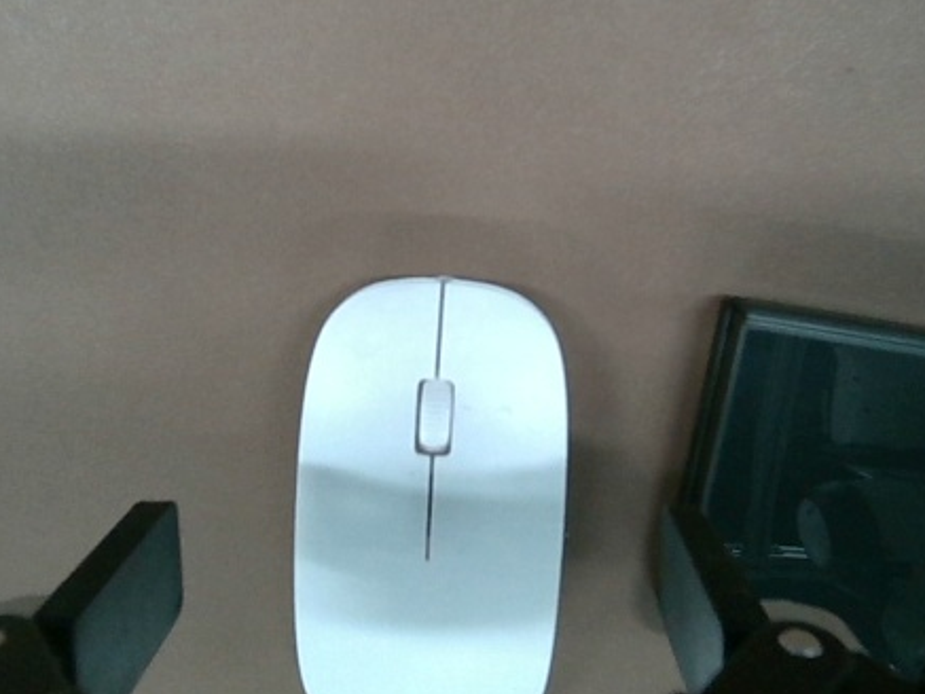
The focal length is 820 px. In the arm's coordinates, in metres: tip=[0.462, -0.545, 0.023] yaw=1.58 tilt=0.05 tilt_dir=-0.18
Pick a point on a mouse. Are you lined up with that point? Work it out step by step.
Mouse: pixel (434, 407)
Spot straight below the gripper: (422, 540)
Gap right in the image ≈ 0.003 m
Gap up in the image ≈ 0.028 m
Image right, in the arm's axes = (cos(yaw), sin(yaw)) = (cos(1.58), sin(1.58)) = (-0.009, 1.000)
Image up, in the arm's axes = (-sin(yaw), cos(yaw)) = (-1.000, -0.009)
Move = gap right * image right + gap up * image up = 0.003 * (-0.009, 1.000) + 0.028 * (-1.000, -0.009) = (-0.028, 0.003) m
Goal = tip + move = (0.462, -0.545) + (-0.028, 0.003) = (0.434, -0.542) m
Length of the move = sqrt((-0.028)^2 + 0.003^2) = 0.028 m
Lined up (within 0.02 m)? 0.028 >= 0.02, so no
